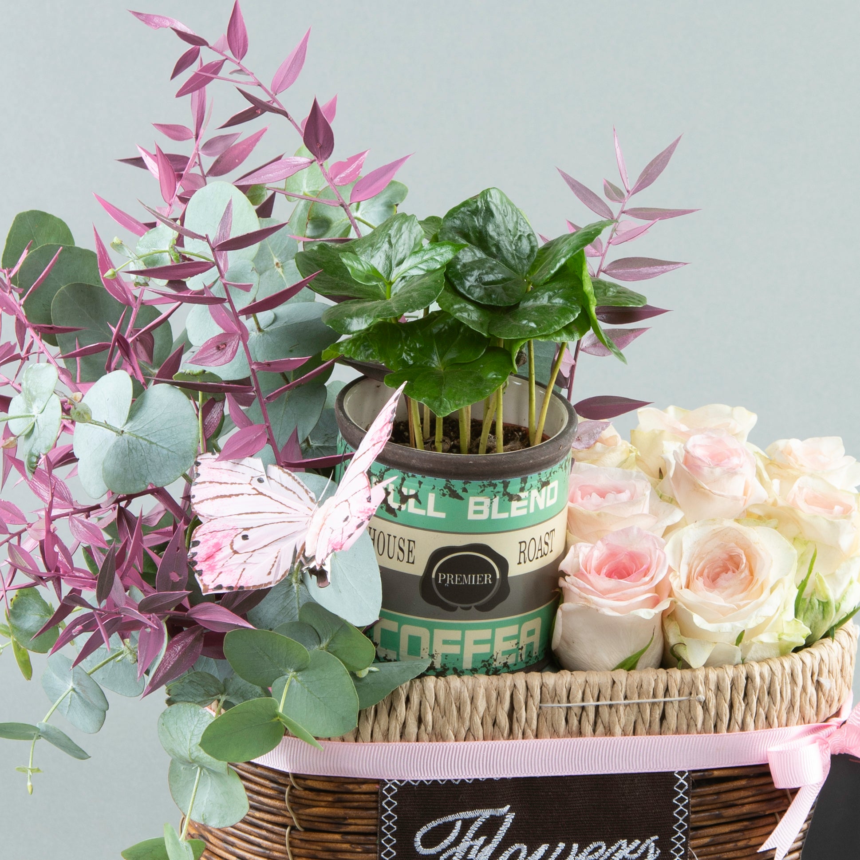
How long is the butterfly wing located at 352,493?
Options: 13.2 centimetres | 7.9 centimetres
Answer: 7.9 centimetres
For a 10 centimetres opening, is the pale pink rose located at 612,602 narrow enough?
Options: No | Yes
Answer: Yes
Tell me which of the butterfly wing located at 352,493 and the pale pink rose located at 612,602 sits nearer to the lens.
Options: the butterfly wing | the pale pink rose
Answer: the butterfly wing
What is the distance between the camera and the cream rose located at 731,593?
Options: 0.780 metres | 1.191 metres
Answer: 0.780 metres
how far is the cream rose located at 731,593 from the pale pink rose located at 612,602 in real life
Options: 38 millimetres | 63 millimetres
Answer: 63 millimetres
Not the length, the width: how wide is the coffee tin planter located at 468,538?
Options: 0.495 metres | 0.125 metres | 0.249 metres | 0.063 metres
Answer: 0.125 metres
